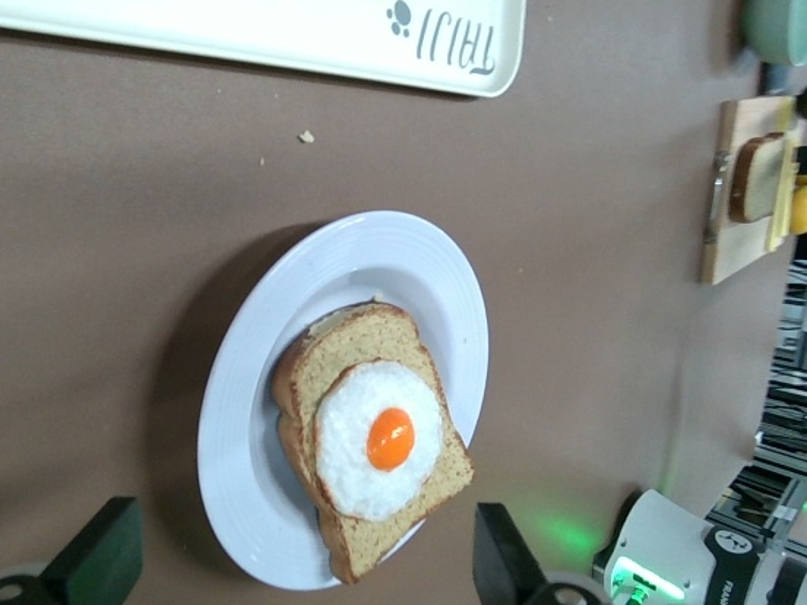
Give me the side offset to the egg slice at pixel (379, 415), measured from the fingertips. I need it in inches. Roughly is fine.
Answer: 1 in right
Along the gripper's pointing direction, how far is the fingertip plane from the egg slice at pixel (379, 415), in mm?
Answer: 151 mm
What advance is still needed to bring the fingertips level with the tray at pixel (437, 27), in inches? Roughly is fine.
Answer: 8 in
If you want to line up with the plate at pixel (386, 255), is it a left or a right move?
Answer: Right
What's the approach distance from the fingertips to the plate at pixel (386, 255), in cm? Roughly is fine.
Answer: 15 cm
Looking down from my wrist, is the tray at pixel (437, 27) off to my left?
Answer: No
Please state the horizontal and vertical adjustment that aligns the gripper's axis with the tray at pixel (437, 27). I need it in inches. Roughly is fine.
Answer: 3 in right, then 9 in up
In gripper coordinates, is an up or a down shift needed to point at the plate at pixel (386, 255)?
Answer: Up
